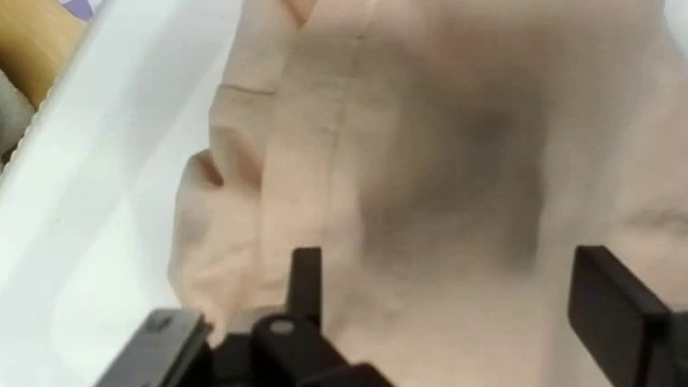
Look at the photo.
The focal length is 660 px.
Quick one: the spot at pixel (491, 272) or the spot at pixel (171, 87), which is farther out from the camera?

Depth comparison of the spot at pixel (171, 87) and the spot at pixel (491, 272): the farther is the spot at pixel (171, 87).

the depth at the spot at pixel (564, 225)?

The spot at pixel (564, 225) is at a depth of 201 mm.

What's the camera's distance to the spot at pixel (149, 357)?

The estimated depth of the spot at pixel (149, 357) from the camera is 107 mm.

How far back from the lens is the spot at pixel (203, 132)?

The picture puts the spot at pixel (203, 132) at a depth of 239 mm.

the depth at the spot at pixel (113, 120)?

The spot at pixel (113, 120) has a depth from the camera of 239 mm.

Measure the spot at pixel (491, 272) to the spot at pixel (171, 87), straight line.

A string stretched from the spot at pixel (491, 272) to the spot at pixel (171, 87) would measure 127 mm.

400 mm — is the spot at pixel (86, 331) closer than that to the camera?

yes

